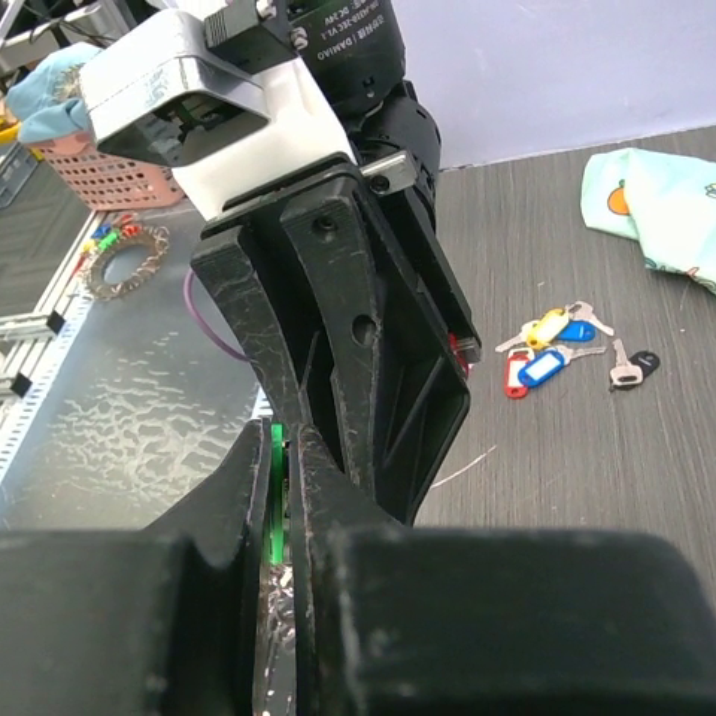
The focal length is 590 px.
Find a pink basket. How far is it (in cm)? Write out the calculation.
Location: (111, 182)
Endpoints: (31, 143), (165, 206)
Size in the image = √((165 - 31)² + (206 - 143)²) = 148 px
Physical size ≈ 23.1 cm
Depth = focal length · physical size / size in the image = 590 · 23.1 / 148 = 92.1 cm
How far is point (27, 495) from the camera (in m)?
0.707
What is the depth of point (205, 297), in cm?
81.0
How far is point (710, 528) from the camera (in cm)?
43.0
